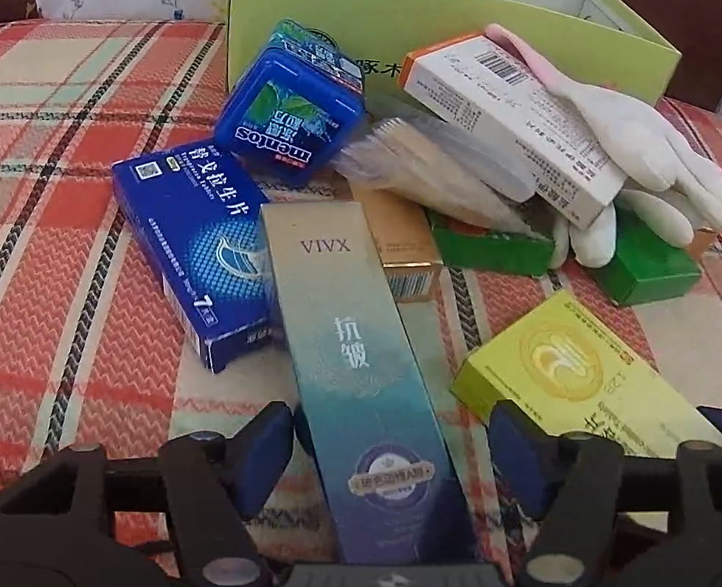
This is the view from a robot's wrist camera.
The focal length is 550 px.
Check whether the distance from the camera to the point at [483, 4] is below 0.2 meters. no
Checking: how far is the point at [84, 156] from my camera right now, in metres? around 0.253 meters
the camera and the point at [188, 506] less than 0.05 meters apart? no
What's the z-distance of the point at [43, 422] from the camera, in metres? around 0.162 meters
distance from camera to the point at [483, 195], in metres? around 0.222 meters
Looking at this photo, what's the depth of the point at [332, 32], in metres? around 0.276 meters
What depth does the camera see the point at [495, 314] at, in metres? around 0.228 meters
